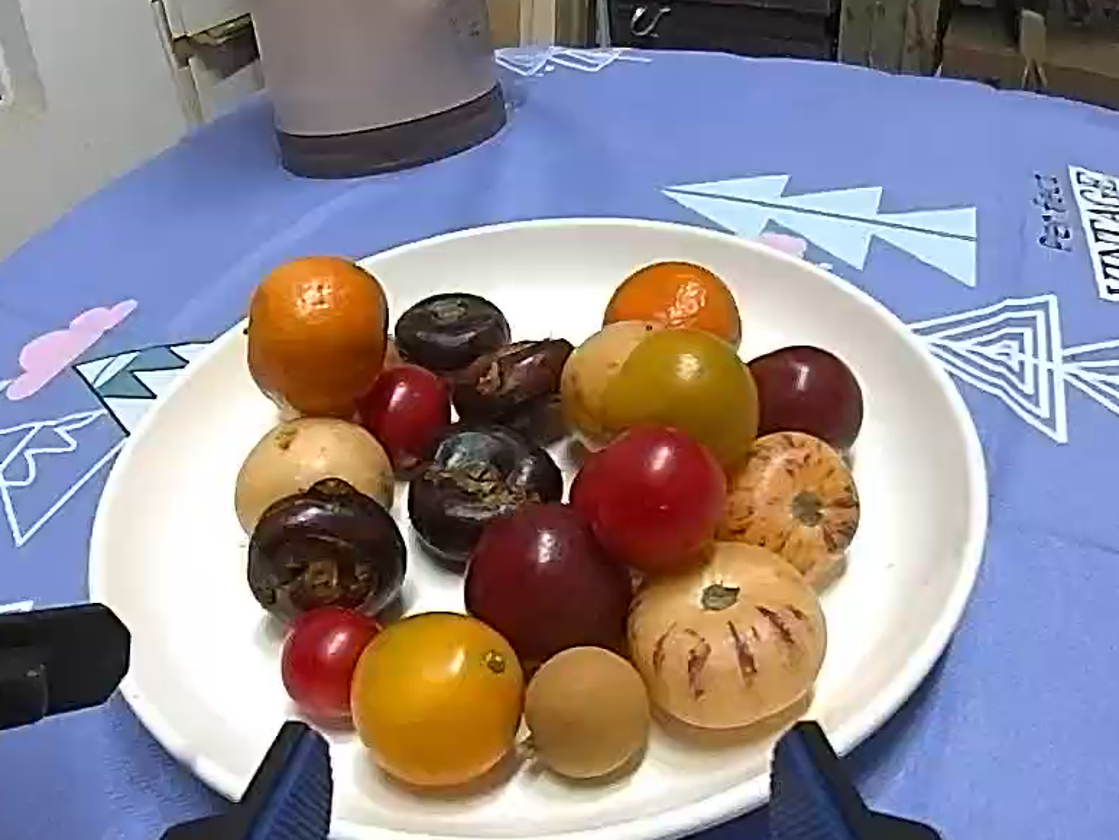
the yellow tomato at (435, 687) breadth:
3.7 cm
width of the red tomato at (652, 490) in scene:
3.2 cm
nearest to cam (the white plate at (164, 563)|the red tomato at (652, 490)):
the red tomato
